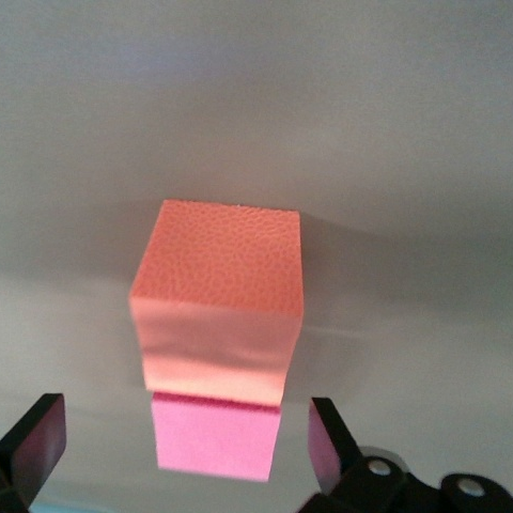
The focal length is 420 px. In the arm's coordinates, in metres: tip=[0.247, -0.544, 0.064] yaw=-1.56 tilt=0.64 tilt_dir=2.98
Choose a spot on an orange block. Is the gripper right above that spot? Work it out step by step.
Orange block: pixel (216, 294)
Spot straight below the gripper: (193, 386)
Gap right in the picture ≈ 0.010 m
Gap up in the picture ≈ 0.051 m
Picture right, in the arm's axes = (cos(yaw), sin(yaw)) = (cos(-1.56), sin(-1.56)) = (0.011, -1.000)
Picture up, in the arm's axes = (-sin(yaw), cos(yaw)) = (1.000, 0.011)
Move = gap right · picture right + gap up · picture up = 0.010 · (0.011, -1.000) + 0.051 · (1.000, 0.011) = (0.051, -0.009) m
New position = tip + move = (0.247, -0.544) + (0.051, -0.009) = (0.298, -0.553) m
Length of the move = √(0.051² + (-0.009)²) = 0.052 m
Lined up (within 0.02 m)? 0.052 ≥ 0.02, so no
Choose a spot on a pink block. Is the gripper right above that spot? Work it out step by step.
Pink block: pixel (212, 437)
Spot straight below the gripper: (193, 386)
Gap right in the picture ≈ 0.008 m
Gap up in the picture ≈ -0.040 m
Picture right, in the arm's axes = (cos(yaw), sin(yaw)) = (cos(-1.56), sin(-1.56)) = (0.011, -1.000)
Picture up, in the arm's axes = (-sin(yaw), cos(yaw)) = (1.000, 0.011)
Move = gap right · picture right + gap up · picture up = 0.008 · (0.011, -1.000) + (-0.040) · (1.000, 0.011) = (-0.040, -0.008) m
New position = tip + move = (0.247, -0.544) + (-0.040, -0.008) = (0.207, -0.552) m
Length of the move = √((-0.040)² + (-0.008)²) = 0.041 m
Lined up (within 0.02 m)? 0.041 ≥ 0.02, so no
